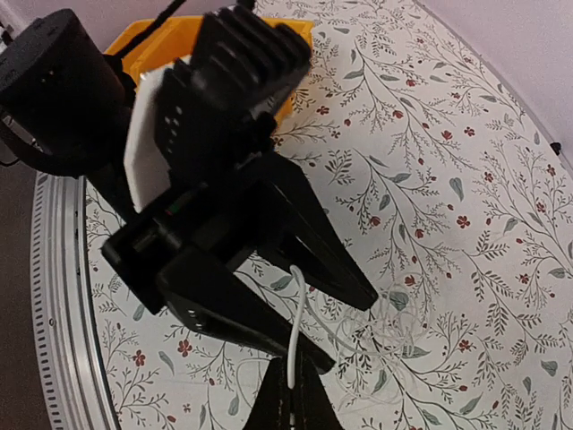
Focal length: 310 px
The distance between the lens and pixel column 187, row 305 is 11 cm.
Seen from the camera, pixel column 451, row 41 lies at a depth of 45 cm.
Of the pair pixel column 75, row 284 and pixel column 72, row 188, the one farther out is pixel column 72, row 188.
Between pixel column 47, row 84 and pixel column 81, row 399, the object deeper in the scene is pixel column 81, row 399.
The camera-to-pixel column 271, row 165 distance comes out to 14 cm.
